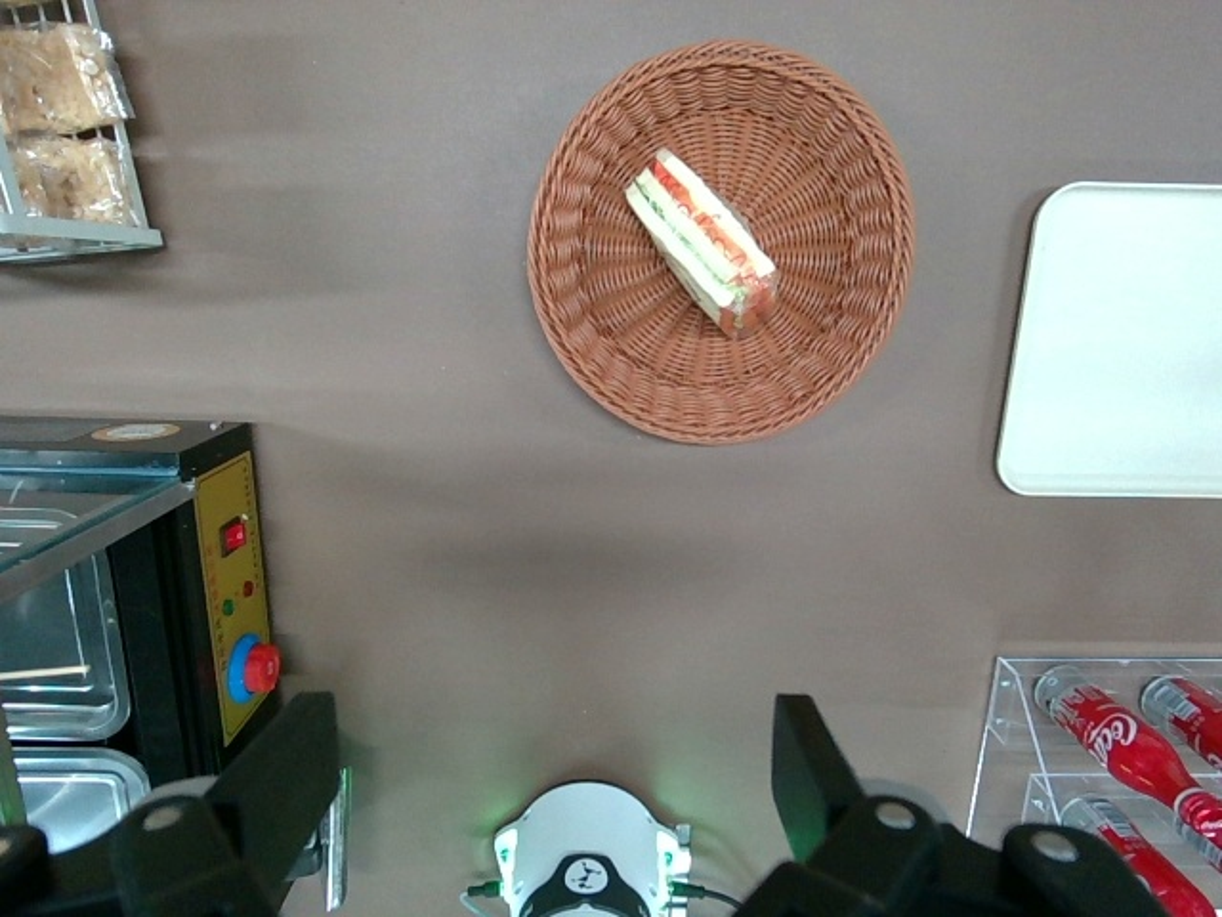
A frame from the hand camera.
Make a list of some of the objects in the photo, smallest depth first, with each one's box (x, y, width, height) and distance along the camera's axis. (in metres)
packaged bread: [626, 149, 149, 189], 0.508 m
packaged bread: [0, 23, 132, 113], 0.530 m
black toaster oven: [0, 418, 281, 369], 0.543 m
packaged bread: [11, 136, 123, 89], 0.546 m
round wicker basket: [529, 42, 386, 403], 0.584 m
silver metal tray: [13, 749, 136, 105], 0.592 m
red soda bottle: [1035, 665, 187, 206], 0.627 m
white rectangular tray: [997, 181, 225, 316], 0.646 m
red soda bottle: [1062, 797, 152, 120], 0.728 m
clear plastic bin: [968, 657, 254, 249], 0.750 m

